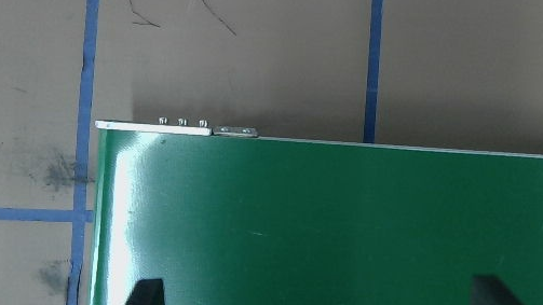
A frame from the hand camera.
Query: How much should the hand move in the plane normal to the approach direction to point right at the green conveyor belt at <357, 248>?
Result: right by 0.049 metres; down by 0.066 metres
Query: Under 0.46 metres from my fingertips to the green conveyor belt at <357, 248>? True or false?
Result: true
